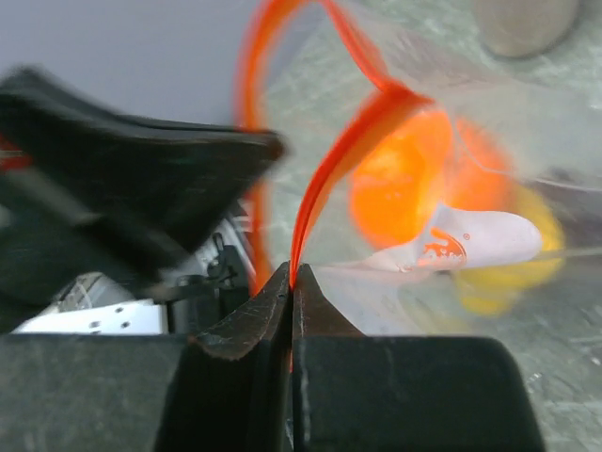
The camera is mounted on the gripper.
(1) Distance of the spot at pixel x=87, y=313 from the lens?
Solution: 39.8 centimeters
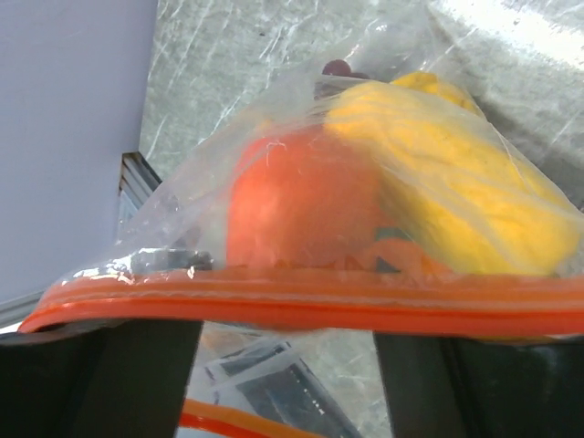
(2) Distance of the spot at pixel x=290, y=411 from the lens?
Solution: 43.4 centimeters
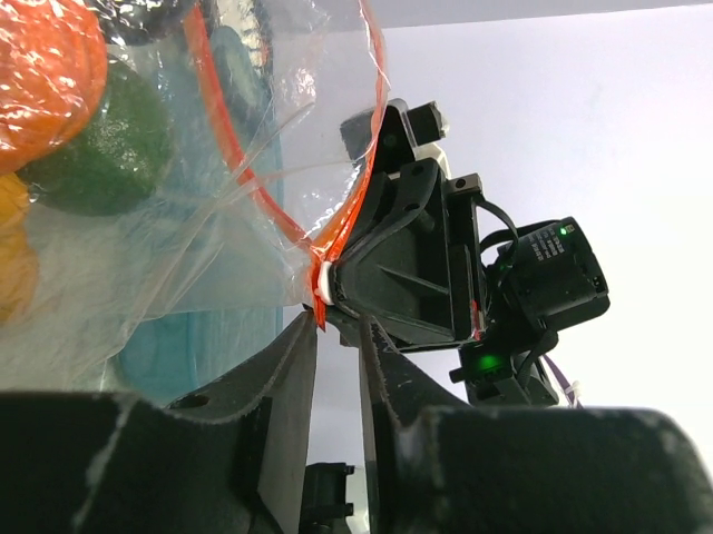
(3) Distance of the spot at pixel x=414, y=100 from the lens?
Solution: 81.5 centimeters
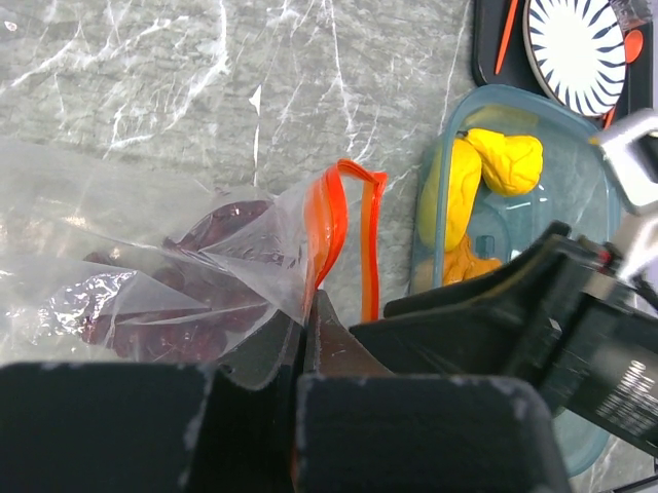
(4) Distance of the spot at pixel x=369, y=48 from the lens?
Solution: 40.5 centimeters
